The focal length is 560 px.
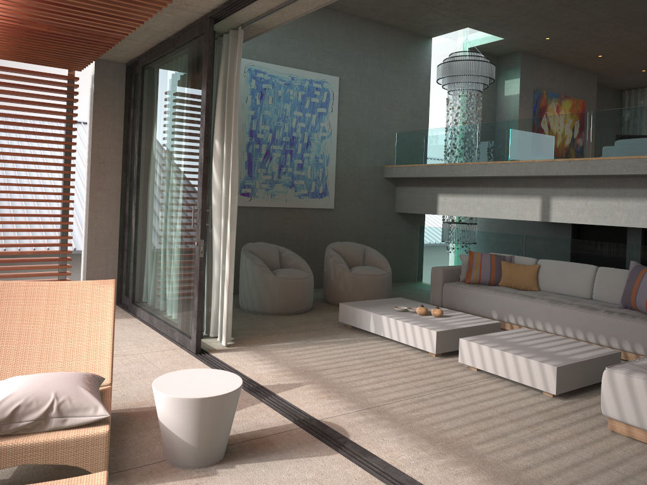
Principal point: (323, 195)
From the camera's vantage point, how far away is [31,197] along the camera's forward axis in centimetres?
1039

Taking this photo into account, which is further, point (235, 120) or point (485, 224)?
point (485, 224)

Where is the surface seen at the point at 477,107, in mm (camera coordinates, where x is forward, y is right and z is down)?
(9947, 2741, -1580)

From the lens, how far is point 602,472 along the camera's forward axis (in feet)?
9.67

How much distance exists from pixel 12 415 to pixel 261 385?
186 cm

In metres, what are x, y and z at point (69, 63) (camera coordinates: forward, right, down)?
(6.13, -2.79, -1.45)

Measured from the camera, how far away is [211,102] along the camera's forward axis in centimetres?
535

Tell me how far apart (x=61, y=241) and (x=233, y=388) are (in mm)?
4509

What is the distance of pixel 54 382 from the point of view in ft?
8.98

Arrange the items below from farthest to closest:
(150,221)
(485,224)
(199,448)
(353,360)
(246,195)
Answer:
(485,224) → (246,195) → (150,221) → (353,360) → (199,448)

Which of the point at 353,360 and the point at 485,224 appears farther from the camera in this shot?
the point at 485,224

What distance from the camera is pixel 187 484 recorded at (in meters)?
2.69

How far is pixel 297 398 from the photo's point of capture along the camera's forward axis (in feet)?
12.6

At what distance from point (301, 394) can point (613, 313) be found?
3.20m

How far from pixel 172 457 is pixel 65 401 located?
2.03 feet

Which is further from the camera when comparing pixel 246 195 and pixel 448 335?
pixel 246 195

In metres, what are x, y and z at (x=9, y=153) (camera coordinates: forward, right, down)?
(6.21, -3.49, -0.47)

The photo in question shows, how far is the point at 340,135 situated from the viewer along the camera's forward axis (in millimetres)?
8757

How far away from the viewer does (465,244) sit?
28.9ft

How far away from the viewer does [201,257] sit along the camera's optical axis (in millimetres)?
4807

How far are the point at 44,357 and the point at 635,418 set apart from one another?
3.48 metres

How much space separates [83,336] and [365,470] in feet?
5.93

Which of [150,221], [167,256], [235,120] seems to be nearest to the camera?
[235,120]
